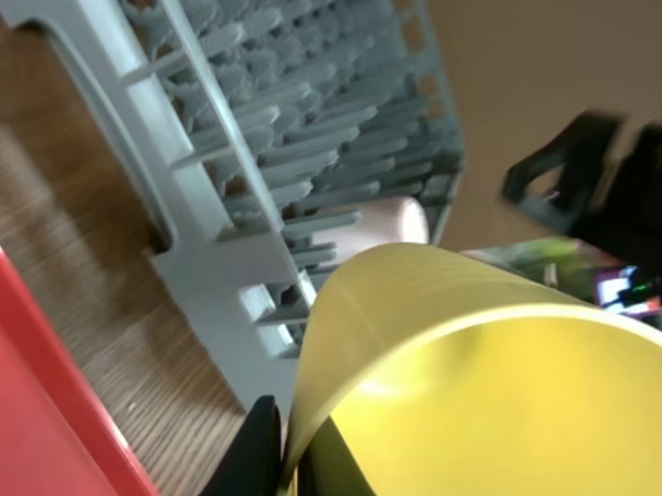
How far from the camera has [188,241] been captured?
293mm

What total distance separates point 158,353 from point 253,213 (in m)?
0.12

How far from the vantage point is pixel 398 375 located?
15.0 cm

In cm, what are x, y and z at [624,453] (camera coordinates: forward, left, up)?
(11.1, -6.5, -4.6)

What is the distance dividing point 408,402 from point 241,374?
0.22m

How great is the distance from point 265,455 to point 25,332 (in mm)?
214

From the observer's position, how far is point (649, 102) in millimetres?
644

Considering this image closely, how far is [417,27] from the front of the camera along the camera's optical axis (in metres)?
0.64

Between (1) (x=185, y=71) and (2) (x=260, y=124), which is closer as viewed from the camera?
(1) (x=185, y=71)

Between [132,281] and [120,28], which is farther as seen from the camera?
[132,281]

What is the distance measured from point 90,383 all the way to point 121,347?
28mm

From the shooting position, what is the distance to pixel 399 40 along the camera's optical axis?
25.41 inches

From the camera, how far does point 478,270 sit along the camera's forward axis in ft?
0.34

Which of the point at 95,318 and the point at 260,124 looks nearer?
the point at 95,318

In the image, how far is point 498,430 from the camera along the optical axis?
0.14m

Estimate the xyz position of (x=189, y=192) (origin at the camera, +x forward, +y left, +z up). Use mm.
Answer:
(274, 82, 32)

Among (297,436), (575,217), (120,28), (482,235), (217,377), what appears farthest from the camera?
(482,235)

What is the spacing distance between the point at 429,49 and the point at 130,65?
0.49m

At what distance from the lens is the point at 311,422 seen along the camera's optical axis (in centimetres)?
7.5

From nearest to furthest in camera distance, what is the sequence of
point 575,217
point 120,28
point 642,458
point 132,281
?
point 642,458
point 120,28
point 575,217
point 132,281

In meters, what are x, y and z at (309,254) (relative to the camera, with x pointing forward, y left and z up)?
(0.344, 0.016, -0.005)

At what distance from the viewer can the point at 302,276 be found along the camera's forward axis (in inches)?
11.12

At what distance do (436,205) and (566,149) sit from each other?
1.128 feet
